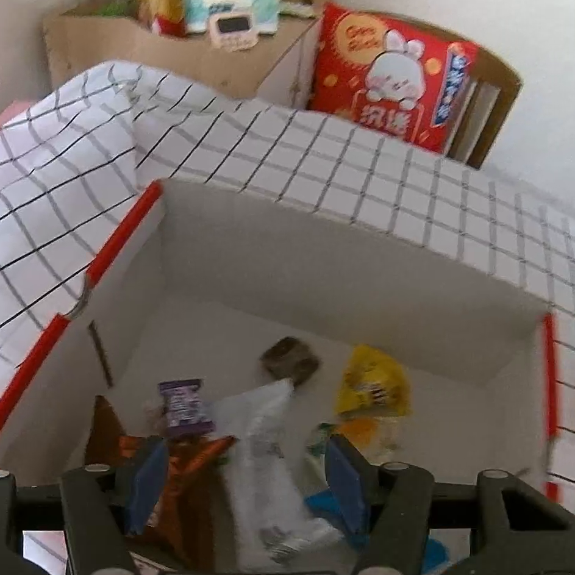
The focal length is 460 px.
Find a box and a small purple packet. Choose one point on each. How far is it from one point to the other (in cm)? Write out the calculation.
Box: pixel (274, 71), depth ≈ 59.6 cm
Small purple packet: pixel (185, 413), depth ≈ 27.5 cm
Offset across the image ≈ 44.6 cm
Depth offset = 59.6 − 27.5 = 32.1 cm
Distance = √(offset across the image² + depth offset²) = √(44.6² + 32.1²) = 55.0 cm
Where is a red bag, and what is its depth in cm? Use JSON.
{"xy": [396, 80], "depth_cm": 82.2}
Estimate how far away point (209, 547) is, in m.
0.230
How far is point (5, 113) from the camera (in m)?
0.507
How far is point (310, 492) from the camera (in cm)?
27.9
